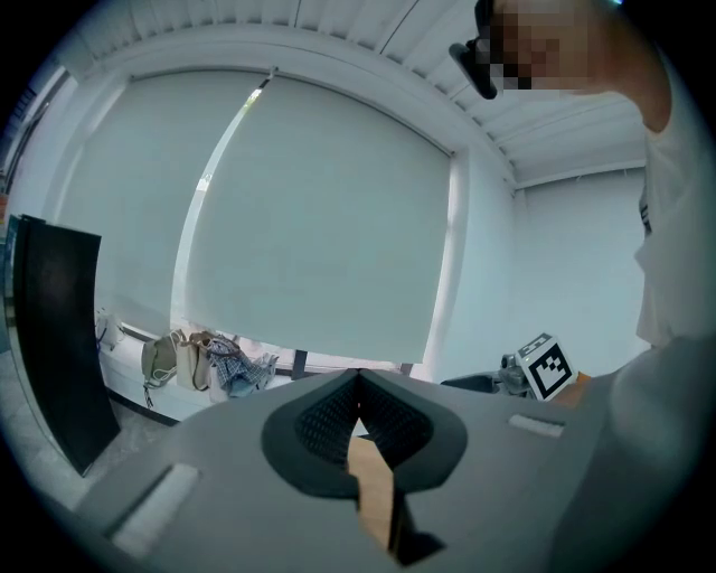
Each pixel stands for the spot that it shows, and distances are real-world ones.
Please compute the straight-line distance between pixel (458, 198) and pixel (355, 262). 1.085 m
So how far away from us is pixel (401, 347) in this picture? 1.198 m
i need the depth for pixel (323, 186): 0.954 m
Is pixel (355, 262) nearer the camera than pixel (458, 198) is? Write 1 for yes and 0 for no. 1
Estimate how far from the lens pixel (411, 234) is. 1.171 m
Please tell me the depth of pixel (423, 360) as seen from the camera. 1.256 m
